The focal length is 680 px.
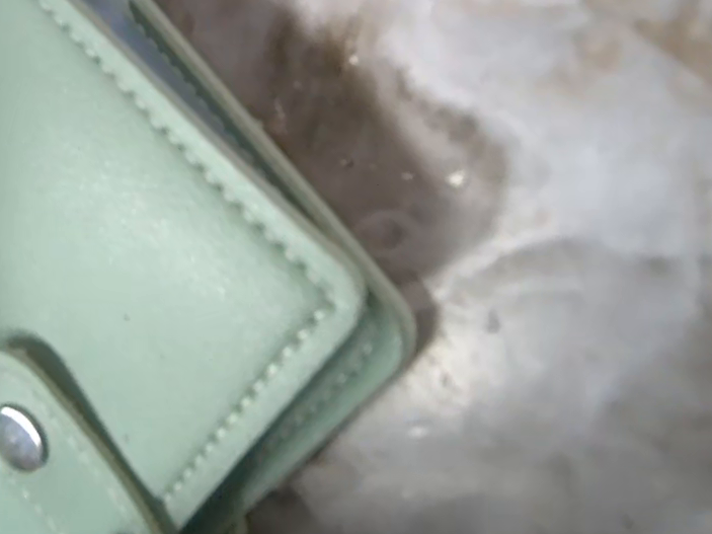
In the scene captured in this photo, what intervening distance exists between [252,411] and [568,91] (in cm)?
4.4

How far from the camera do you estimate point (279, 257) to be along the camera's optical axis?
70mm

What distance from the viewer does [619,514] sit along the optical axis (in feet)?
0.247

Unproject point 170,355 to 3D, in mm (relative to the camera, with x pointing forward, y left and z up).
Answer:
(78, 22, -10)

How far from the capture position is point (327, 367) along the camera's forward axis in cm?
7.6

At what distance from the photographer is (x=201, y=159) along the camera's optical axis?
70mm

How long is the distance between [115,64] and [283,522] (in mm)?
61

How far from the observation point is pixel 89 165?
76mm

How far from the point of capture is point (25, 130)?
0.258 feet

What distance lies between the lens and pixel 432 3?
0.074m

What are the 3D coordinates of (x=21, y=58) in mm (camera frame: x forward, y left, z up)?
(77, 42, 24)

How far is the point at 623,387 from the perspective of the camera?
0.238 feet

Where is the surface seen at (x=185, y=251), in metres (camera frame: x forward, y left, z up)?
(0.074, 0.019, 0.002)

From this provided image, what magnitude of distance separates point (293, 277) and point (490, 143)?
0.024 m

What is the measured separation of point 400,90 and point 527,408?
3.3cm

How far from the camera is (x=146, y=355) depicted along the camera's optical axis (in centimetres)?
8.0
